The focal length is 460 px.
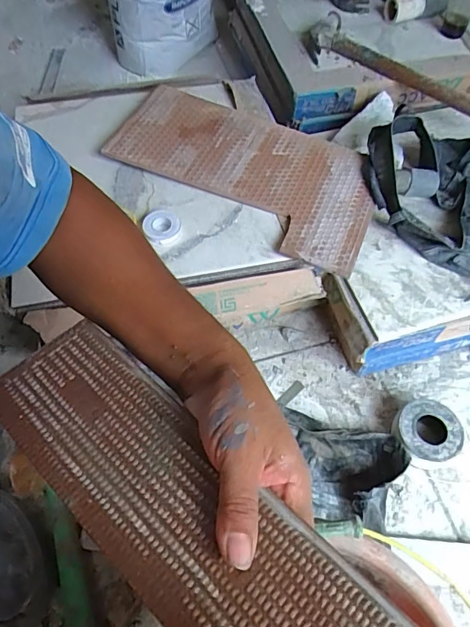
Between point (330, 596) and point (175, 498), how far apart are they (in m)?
0.10

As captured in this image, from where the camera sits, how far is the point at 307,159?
702 mm

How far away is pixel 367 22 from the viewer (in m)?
0.94

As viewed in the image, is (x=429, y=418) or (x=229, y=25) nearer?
(x=429, y=418)

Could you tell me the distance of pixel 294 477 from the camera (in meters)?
0.27

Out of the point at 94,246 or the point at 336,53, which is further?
the point at 336,53

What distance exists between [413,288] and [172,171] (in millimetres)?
385

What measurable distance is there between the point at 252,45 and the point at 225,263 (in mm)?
661

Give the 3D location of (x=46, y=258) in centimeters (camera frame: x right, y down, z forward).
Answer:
(-15.4, -4.5, 37.4)

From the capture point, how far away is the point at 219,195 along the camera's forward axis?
2.174ft

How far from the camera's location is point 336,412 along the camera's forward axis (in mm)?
656

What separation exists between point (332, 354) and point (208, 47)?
94.3 cm

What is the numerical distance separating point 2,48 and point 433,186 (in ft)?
3.79

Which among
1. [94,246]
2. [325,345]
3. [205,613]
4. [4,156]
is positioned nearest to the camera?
[205,613]

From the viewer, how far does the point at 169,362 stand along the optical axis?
321mm

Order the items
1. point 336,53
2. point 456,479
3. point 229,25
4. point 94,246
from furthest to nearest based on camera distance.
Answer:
1. point 229,25
2. point 336,53
3. point 456,479
4. point 94,246

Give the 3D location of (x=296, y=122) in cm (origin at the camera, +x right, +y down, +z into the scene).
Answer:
(11.4, -35.4, 84.6)

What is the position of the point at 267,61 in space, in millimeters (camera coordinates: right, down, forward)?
(66, -509, 925)

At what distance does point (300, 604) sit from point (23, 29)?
149.4 centimetres

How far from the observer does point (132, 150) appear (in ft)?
2.32

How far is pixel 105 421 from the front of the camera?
29.5cm

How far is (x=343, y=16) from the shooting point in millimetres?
987

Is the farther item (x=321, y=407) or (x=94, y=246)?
(x=321, y=407)
